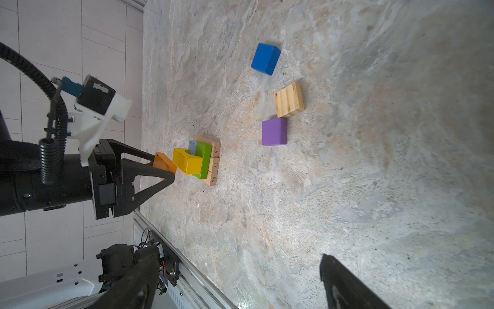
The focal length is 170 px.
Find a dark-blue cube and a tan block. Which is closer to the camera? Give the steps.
Dark-blue cube: at (266, 56), depth ≈ 22.6 cm
Tan block: at (289, 100), depth ≈ 20.4 cm
Compare the depths: 20.4 < 22.6
Closer to the camera: tan block
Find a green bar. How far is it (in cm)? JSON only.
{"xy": [204, 148], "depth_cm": 30.7}
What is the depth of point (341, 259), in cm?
17.9
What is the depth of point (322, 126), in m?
0.19
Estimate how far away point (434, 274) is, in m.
0.13
